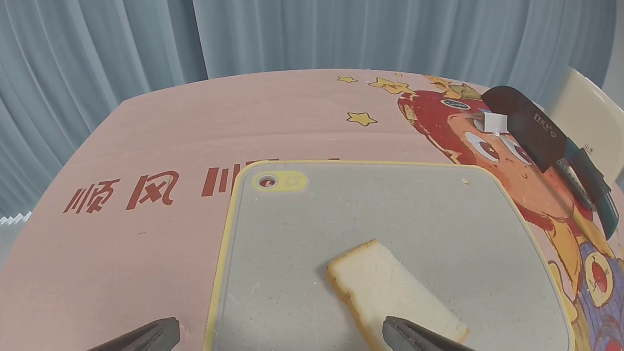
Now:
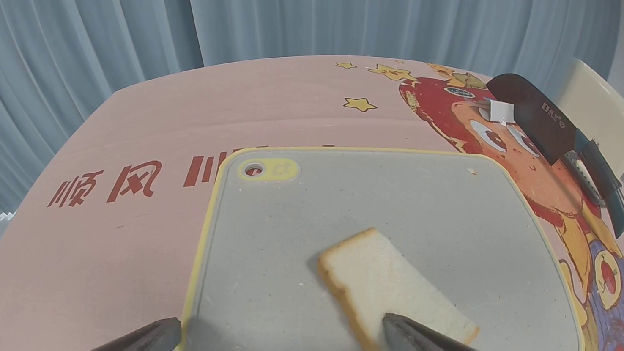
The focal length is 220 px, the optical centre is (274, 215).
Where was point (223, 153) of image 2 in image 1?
[237, 165]
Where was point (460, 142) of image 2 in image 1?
[455, 153]
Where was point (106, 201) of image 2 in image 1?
[125, 208]
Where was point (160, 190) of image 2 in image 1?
[179, 199]
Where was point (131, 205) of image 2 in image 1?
[151, 213]
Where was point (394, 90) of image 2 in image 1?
[393, 104]
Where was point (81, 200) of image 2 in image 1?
[99, 207]
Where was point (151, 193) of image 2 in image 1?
[170, 201]
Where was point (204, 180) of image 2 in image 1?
[220, 190]
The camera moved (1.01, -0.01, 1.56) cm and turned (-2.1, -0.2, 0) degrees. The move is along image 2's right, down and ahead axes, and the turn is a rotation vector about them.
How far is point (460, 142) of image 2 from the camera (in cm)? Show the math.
Match in image 1: (455, 153)
Lens distortion: too large to triangulate
Depth by eye ~ 17.7 cm
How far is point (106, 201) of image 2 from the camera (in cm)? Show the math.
Match in image 1: (125, 208)
Lens distortion: too large to triangulate
Depth by eye ~ 16.0 cm
